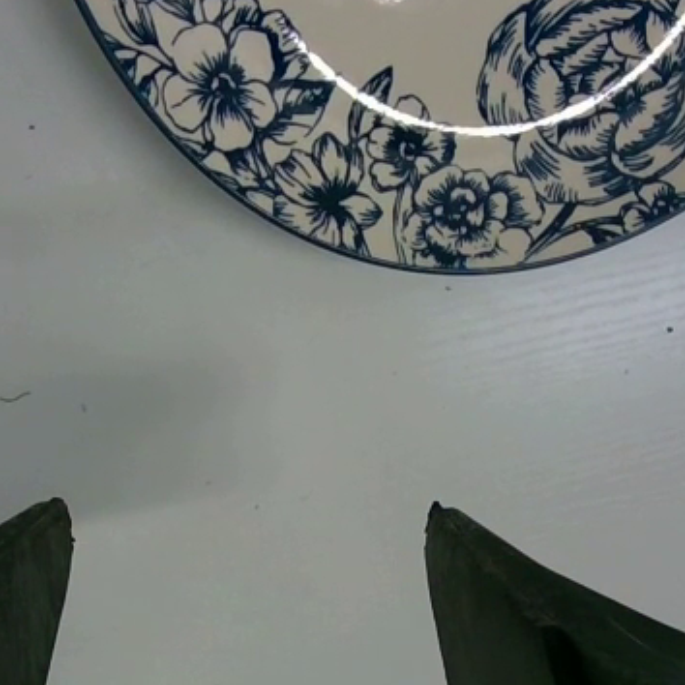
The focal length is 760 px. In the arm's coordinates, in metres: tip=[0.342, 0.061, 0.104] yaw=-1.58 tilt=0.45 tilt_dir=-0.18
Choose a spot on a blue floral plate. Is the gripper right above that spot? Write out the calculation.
Blue floral plate: pixel (422, 117)
Going straight down, the gripper lands at: (232, 360)
Offset right in the picture ≈ 0.052 m
Offset up in the picture ≈ 0.071 m
Picture right, in the arm's axes = (cos(yaw), sin(yaw)) = (cos(-1.58), sin(-1.58)) = (-0.009, -1.000)
Picture up, in the arm's axes = (-sin(yaw), cos(yaw)) = (1.000, -0.009)
Move = offset right × picture right + offset up × picture up = 0.052 × (-0.009, -1.000) + 0.071 × (1.000, -0.009) = (0.071, -0.053) m
Target = tip + move = (0.342, 0.061) + (0.071, -0.053) = (0.413, 0.008) m
Distance to move = √(0.071² + (-0.053)²) = 0.089 m
Lined up (within 0.02 m)? 0.089 ≥ 0.02, so no
